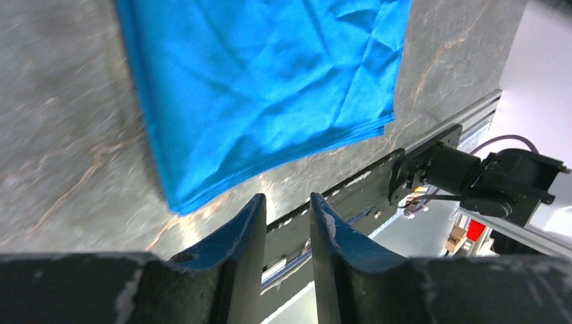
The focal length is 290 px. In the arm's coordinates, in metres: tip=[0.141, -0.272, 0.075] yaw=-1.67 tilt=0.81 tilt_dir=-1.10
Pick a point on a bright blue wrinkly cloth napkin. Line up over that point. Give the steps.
Bright blue wrinkly cloth napkin: at (265, 74)
Where the gripper would land: (223, 158)
Error right in the image ≈ 0.036 m
Error up in the image ≈ 0.049 m
Image right, in the arm's axes = (cos(yaw), sin(yaw)) = (cos(-1.67), sin(-1.67)) = (-0.099, -0.995)
Image up, in the arm's axes = (-sin(yaw), cos(yaw)) = (0.995, -0.099)
Move = error right × image right + error up × image up = 0.036 × (-0.099, -0.995) + 0.049 × (0.995, -0.099) = (0.045, -0.041) m
New position = tip + move = (0.141, -0.272) + (0.045, -0.041) = (0.186, -0.313) m
Distance to move = √(0.045² + (-0.041)²) = 0.061 m
Lined up already (within 0.02 m)? 0.061 ≥ 0.02, so no
